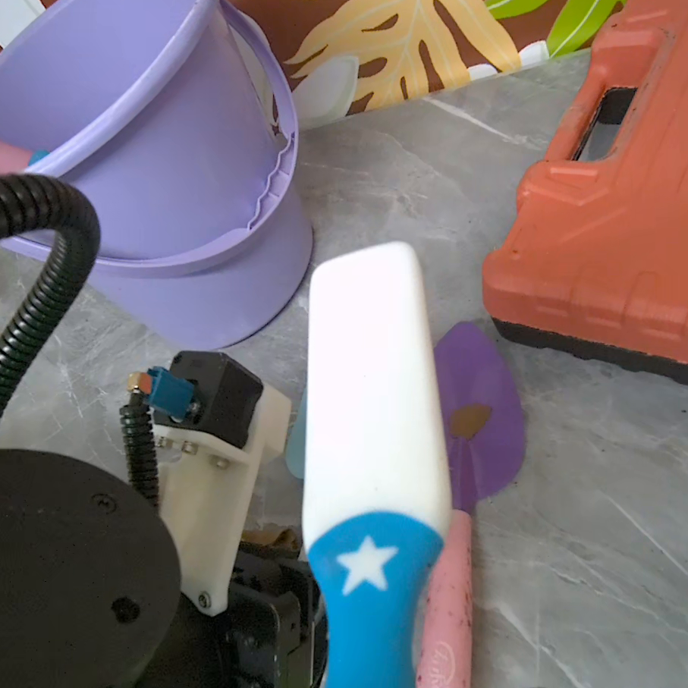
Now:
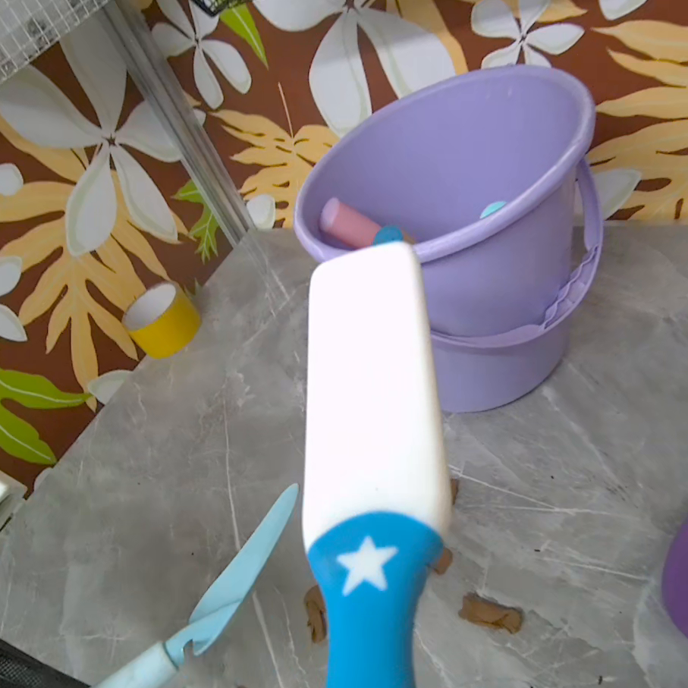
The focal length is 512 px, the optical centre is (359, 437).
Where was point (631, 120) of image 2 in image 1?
[327, 0]
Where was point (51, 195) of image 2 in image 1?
out of view
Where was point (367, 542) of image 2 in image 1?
moved
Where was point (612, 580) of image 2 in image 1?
hidden
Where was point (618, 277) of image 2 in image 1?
[353, 169]
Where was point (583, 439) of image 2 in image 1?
hidden
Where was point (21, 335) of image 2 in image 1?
out of view
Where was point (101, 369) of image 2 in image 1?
out of view
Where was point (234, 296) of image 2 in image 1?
out of view
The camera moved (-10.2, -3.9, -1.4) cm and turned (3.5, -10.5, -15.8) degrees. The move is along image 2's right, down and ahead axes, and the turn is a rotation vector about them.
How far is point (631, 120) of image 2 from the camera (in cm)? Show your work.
Same point in image 1: (327, 0)
Lens distortion: small, but non-square pixels can throw off triangulation
Depth by eye ≈ 46.8 cm
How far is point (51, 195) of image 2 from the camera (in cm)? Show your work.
Same point in image 1: out of view, so can't triangulate
Depth by eye ≈ 62.0 cm
